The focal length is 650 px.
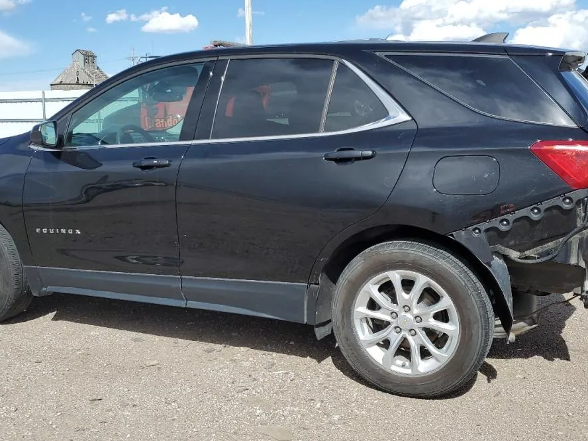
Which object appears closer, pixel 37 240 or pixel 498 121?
pixel 498 121

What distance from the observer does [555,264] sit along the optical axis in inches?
126

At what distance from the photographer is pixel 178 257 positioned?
388 centimetres

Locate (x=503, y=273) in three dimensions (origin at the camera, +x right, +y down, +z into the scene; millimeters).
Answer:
(1023, 261, 3218)

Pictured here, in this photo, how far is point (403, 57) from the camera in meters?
3.53

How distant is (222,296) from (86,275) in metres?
1.02

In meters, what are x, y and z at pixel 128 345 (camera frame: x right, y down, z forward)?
(-1.08, 0.82, 4.21)

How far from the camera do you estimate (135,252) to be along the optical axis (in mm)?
4012

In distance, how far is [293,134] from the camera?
3.62m

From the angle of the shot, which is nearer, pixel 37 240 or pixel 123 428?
pixel 123 428

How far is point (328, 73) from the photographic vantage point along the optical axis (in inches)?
144

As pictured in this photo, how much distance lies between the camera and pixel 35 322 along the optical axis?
468cm

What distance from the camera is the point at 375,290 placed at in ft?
11.2

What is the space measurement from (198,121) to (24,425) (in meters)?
1.91

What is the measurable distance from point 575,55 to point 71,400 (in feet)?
10.5

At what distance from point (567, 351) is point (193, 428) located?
2427 mm

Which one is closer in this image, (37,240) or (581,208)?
(581,208)

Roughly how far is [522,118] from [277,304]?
1.62 m

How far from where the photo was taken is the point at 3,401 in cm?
339

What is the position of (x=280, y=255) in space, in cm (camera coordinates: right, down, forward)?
(-8, 19, 362)

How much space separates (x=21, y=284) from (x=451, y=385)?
9.61 ft
